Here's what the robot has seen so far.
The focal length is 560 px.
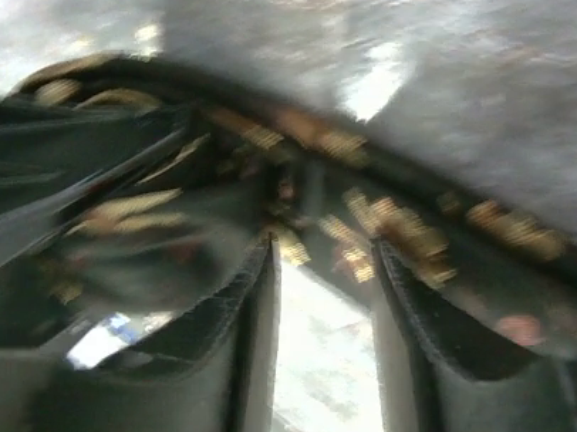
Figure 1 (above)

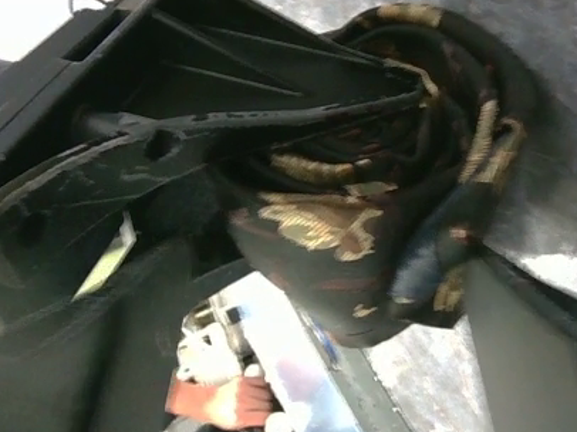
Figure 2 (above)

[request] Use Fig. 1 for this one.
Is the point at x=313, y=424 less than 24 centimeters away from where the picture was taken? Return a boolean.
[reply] False
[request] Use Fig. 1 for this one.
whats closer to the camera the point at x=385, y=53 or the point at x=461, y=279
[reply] Of the point at x=385, y=53 and the point at x=461, y=279, nearest the camera position is the point at x=385, y=53.
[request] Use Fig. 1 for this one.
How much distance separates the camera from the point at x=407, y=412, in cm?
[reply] The point at x=407, y=412 lies at roughly 7.6 centimeters from the camera.
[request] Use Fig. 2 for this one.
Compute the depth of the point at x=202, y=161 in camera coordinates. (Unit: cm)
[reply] The depth at the point at x=202, y=161 is 13.9 centimeters.
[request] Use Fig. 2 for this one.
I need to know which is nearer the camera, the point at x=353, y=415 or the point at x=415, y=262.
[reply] Between the point at x=353, y=415 and the point at x=415, y=262, the one that comes first in depth is the point at x=415, y=262.
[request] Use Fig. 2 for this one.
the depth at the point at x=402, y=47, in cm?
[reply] The camera is separated from the point at x=402, y=47 by 15.5 centimeters.
